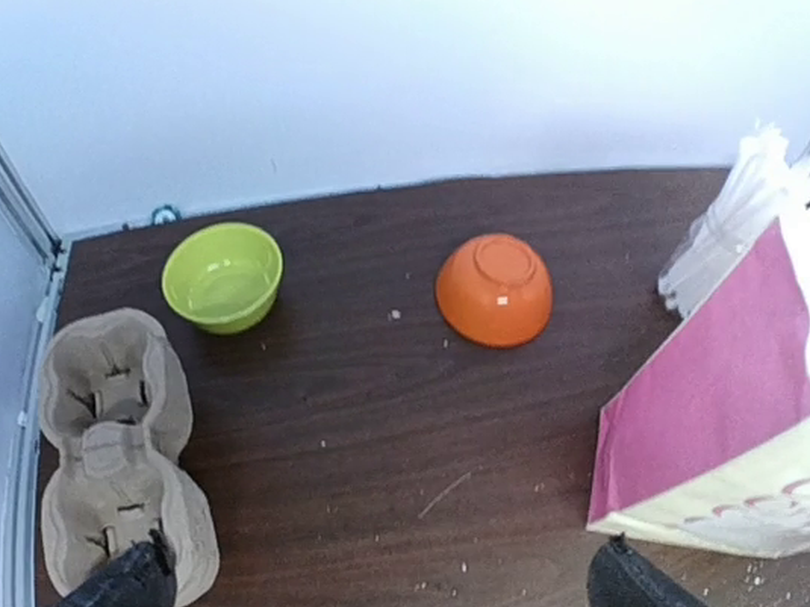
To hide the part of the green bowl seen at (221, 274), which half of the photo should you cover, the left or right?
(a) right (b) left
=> (b)
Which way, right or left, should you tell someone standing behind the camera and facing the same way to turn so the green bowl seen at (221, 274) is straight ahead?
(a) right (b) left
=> (b)
